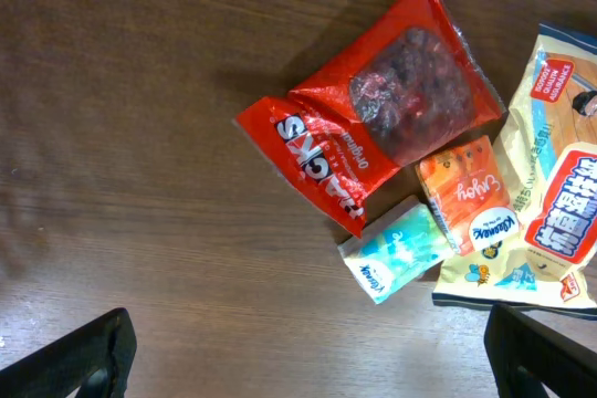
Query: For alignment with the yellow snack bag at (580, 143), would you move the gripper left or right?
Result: right
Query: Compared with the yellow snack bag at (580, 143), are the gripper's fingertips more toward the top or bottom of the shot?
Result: bottom
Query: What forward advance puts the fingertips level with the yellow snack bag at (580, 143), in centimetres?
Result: 16.6
